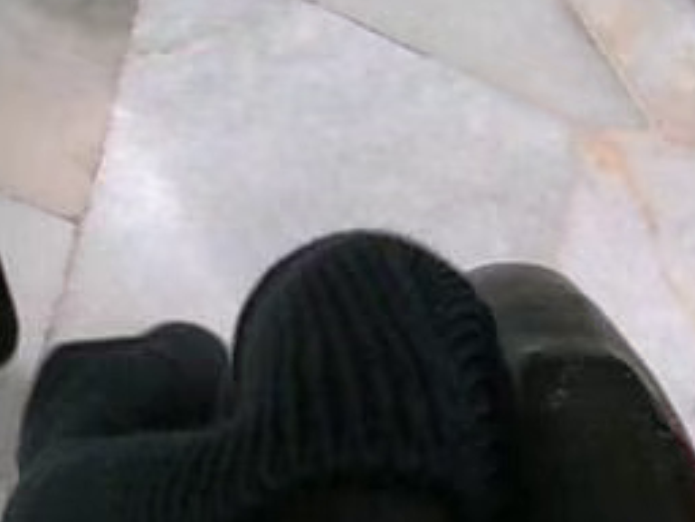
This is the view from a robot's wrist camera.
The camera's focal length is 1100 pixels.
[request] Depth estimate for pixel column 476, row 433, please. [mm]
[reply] About 64mm.
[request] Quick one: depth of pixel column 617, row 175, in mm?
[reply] Estimated at 785mm.
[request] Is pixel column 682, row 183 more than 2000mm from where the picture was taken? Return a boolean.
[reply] False
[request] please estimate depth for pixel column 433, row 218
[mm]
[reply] Estimated at 760mm.
